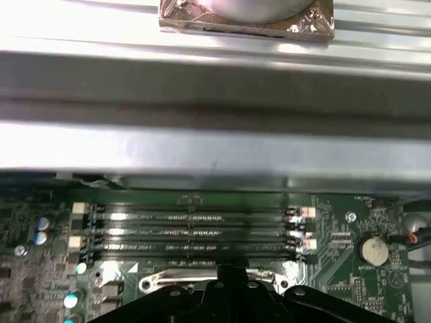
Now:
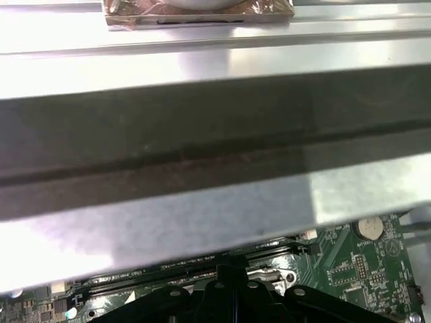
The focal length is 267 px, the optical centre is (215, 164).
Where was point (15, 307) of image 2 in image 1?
[37, 254]
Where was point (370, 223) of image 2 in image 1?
[375, 248]
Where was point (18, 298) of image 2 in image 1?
[41, 245]
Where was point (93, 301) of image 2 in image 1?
[101, 263]
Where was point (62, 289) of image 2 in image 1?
[78, 245]
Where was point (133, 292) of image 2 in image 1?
[136, 263]
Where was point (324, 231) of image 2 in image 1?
[326, 247]
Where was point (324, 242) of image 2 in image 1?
[325, 257]
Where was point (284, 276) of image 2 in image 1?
[278, 282]
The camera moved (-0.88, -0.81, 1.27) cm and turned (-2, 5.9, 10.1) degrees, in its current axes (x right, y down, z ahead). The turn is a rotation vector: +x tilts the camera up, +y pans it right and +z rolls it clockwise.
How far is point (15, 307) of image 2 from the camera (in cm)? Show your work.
Match in image 1: (37, 254)
Lens distortion: small
With the camera's turn undone = (37, 254) rotated by (2, -5.9, -10.1) degrees = (17, 284)
Shift in y = 284 - 307 = -23 px
Pixels from centre = 284 - 164 = 120 px
Depth = (focal length * move down - pixels from centre * move ahead) / shift = (267 * (-0.81) - 120 * 1.27) / (-23) = (-216.27 - 152.4) / (-23) = -368.67 / (-23) = 16.0 cm
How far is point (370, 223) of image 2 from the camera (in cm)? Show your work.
Match in image 1: (375, 248)
Lens distortion: small
With the camera's turn undone = (375, 248) rotated by (2, -5.9, -10.1) degrees = (349, 209)
Shift in x = 349 - 370 = -21 px
Pixels from centre = 349 - 215 = 134 px
Depth = (focal length * move right - pixels from centre * move ahead) / shift = (267 * (-0.88) - 134 * 1.27) / (-21) = (-234.96 - 170.18) / (-21) = -405.14 / (-21) = 19.3 cm
